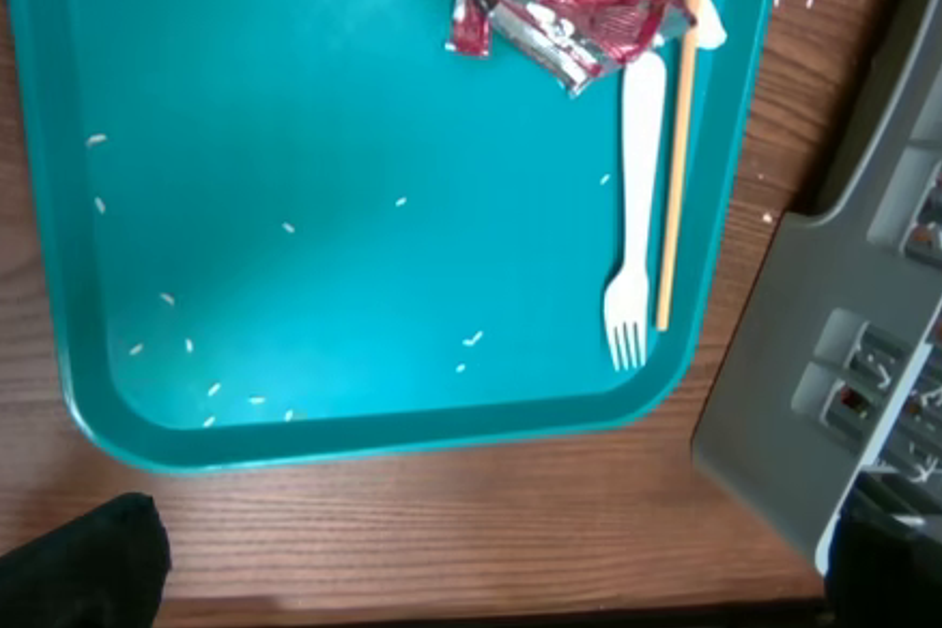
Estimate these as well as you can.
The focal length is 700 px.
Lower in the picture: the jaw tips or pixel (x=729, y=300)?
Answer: The jaw tips
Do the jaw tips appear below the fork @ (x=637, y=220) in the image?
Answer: Yes
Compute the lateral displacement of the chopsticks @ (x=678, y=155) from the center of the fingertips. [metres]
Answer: Right: 0.087 m
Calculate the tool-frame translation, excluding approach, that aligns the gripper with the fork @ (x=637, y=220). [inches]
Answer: Right: 2.7 in and down: 2.0 in
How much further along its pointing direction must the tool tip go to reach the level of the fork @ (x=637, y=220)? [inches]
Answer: About 10.0 in
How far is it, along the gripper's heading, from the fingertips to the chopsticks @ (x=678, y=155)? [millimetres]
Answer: About 262 mm
